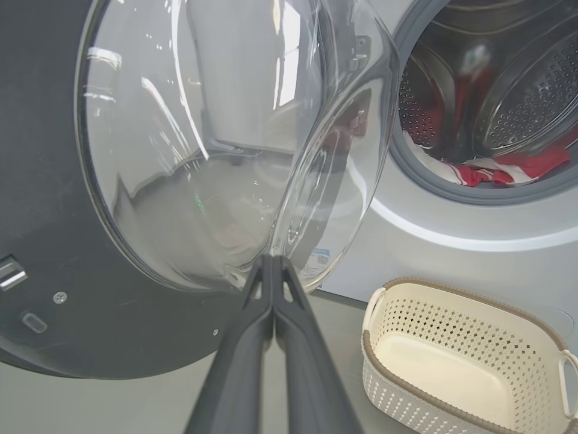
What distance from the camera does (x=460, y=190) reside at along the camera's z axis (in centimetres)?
46.6

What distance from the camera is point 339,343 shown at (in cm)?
58.4

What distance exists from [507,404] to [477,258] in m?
0.253

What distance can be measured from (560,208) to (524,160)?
0.086m

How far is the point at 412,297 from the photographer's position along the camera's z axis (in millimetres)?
542

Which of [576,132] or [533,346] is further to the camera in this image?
[533,346]

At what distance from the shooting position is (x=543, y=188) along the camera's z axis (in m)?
0.423

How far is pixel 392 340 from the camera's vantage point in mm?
568

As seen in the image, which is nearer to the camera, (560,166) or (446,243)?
(560,166)

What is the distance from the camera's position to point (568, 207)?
0.423 m

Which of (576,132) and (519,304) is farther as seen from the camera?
(519,304)

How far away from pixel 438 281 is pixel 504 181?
19.6 centimetres

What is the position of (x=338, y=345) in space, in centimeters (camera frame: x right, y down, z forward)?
(9.8, 25.7, 58.2)

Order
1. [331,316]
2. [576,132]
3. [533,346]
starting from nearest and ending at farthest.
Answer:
[576,132], [533,346], [331,316]

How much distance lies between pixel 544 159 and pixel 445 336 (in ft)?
1.109

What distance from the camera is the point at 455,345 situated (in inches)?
21.80

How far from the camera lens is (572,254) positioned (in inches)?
17.25

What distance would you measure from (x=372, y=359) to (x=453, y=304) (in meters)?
0.216

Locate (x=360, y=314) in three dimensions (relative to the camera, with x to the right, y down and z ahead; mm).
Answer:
(156, 213, 641)

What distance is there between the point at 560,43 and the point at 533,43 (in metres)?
0.042

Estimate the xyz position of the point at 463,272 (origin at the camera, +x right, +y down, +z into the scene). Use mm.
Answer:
(298, 96, 513)

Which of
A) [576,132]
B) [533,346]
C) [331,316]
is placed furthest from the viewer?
[331,316]

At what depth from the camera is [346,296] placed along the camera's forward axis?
2.234 feet
